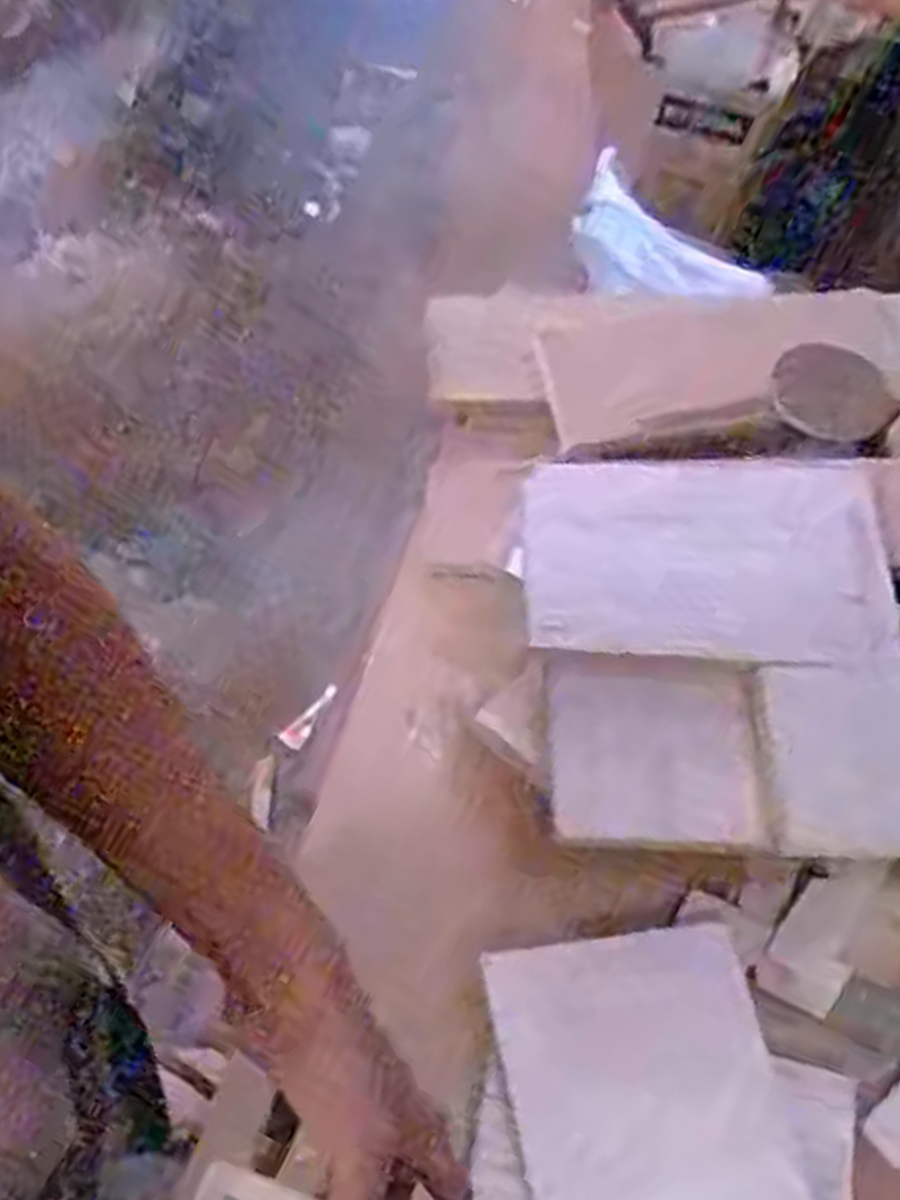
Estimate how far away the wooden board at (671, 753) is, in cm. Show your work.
Edge pixels: (545, 757), (757, 757)
Actual size ≈ 12.0 cm
Size in the image = 757 - 545 = 212 px
Focal length ≈ 1150 px
Depth = focal length * actual size / size in the image = 1150 * 12.0 / 212 = 65.1 cm
